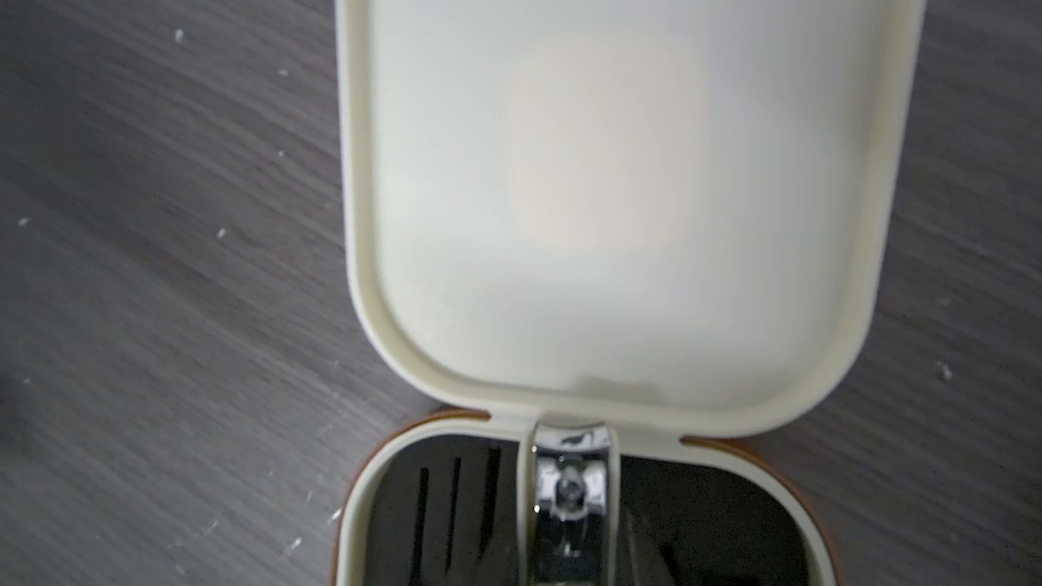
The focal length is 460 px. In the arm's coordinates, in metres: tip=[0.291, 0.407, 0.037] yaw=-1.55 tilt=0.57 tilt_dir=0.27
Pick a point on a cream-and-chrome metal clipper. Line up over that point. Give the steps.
Cream-and-chrome metal clipper: at (567, 501)
Where the gripper would land: (587, 535)
Offset right in the image ≈ -0.001 m
Offset up in the image ≈ 0.013 m
Image right, in the arm's axes = (cos(yaw), sin(yaw)) = (cos(-1.55), sin(-1.55)) = (0.021, -1.000)
Image up, in the arm's axes = (-sin(yaw), cos(yaw)) = (1.000, 0.021)
Move = offset right · image right + offset up · image up = -0.001 · (0.021, -1.000) + 0.013 · (1.000, 0.021) = (0.013, 0.001) m
New position = tip + move = (0.291, 0.407) + (0.013, 0.001) = (0.304, 0.408) m
Length of the move = √(0.013² + 0.001²) = 0.013 m
Lined up before moving (within 0.02 m)? 0.013 < 0.02, so yes
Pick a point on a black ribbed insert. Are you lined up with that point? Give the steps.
Black ribbed insert: at (404, 571)
Where the gripper would land: (587, 535)
Offset right in the image ≈ -0.047 m
Offset up in the image ≈ -0.017 m
Image right, in the arm's axes = (cos(yaw), sin(yaw)) = (cos(-1.55), sin(-1.55)) = (0.021, -1.000)
Image up, in the arm's axes = (-sin(yaw), cos(yaw)) = (1.000, 0.021)
Move = offset right · image right + offset up · image up = -0.047 · (0.021, -1.000) + (-0.017) · (1.000, 0.021) = (-0.018, 0.047) m
New position = tip + move = (0.291, 0.407) + (-0.018, 0.047) = (0.273, 0.454) m
Length of the move = √((-0.018)² + 0.047²) = 0.050 m
Lined up (within 0.02 m)? 0.050 ≥ 0.02, so no
